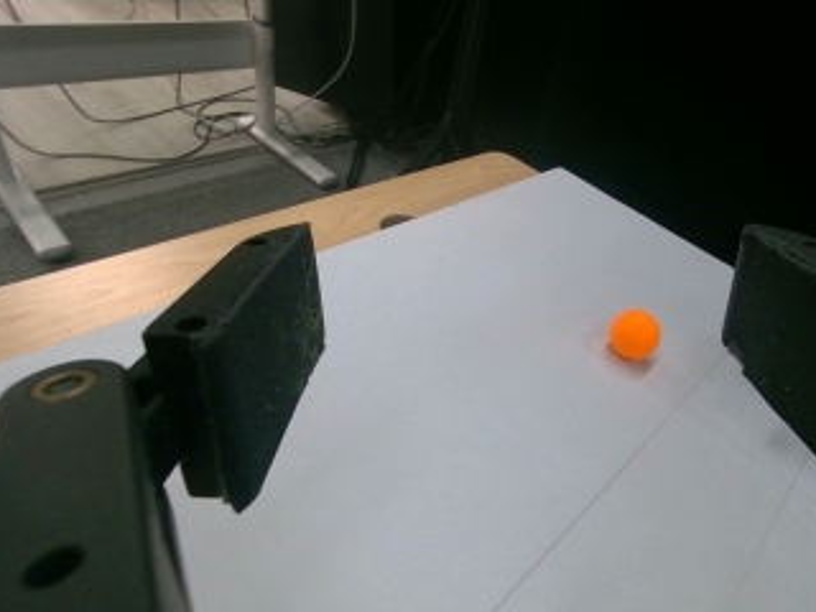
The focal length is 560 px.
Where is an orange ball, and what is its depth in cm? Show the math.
Pixel: (633, 330)
Opposite edges: (634, 309), (634, 360)
Size in pixels = 360 - 309 = 51 px
True size ≈ 4.0 cm
Depth = focal length * true size / size in pixels = 560 * 4.0 / 51 = 43.9 cm
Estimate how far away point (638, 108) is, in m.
1.352
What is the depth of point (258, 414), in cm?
8.1
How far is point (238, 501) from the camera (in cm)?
7.9
